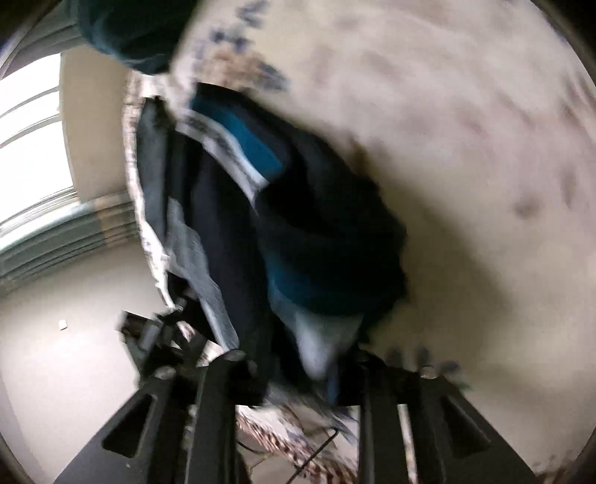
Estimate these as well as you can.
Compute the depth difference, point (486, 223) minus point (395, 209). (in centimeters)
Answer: -3.5 centimeters
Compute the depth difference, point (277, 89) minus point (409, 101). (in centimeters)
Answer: 5.9 centimeters
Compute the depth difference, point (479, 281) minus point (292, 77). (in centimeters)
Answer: -4.6 centimeters
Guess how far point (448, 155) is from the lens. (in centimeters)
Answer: 8.6 centimeters
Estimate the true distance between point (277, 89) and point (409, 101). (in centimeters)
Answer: 10.8 centimeters
